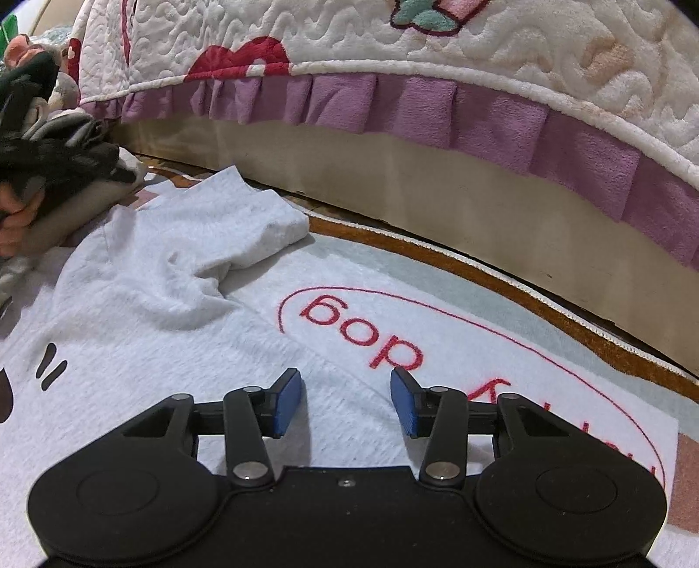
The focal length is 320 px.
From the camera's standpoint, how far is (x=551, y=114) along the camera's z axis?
5.20 inches

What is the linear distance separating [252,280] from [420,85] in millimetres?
175

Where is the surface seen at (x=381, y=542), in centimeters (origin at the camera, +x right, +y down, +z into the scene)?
(0.6, 3.7, 4.0)

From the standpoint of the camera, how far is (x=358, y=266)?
0.231 m

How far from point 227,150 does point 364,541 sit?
39.2cm

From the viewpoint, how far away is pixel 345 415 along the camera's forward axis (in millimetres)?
151

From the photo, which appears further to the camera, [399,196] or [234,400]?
[399,196]

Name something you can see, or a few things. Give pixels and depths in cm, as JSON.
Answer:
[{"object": "rug", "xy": [545, 372], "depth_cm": 16.1}, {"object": "pale grey T-shirt", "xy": [130, 315], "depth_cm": 18.7}]

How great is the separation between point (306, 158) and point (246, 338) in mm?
179

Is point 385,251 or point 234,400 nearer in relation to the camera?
point 234,400

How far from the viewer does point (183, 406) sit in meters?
0.082

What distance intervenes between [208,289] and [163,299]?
0.107 ft

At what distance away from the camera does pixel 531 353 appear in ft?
0.561

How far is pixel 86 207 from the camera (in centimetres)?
30.8

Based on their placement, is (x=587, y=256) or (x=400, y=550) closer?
(x=400, y=550)

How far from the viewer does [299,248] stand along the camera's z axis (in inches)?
9.77

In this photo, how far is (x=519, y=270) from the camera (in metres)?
0.212

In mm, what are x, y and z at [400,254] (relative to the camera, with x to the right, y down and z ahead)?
(41, -35, 239)
